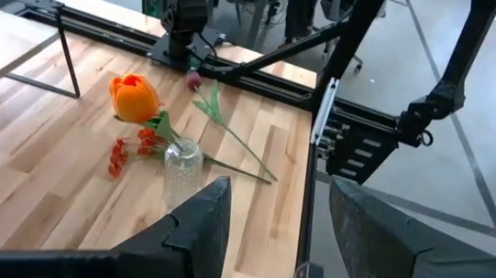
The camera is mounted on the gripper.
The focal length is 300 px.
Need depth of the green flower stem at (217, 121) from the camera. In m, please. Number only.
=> 0.638
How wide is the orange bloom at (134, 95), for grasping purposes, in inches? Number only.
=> 1.3
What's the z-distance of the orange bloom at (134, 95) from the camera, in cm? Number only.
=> 21.8
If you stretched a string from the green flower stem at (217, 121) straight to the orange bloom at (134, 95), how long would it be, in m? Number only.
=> 0.420
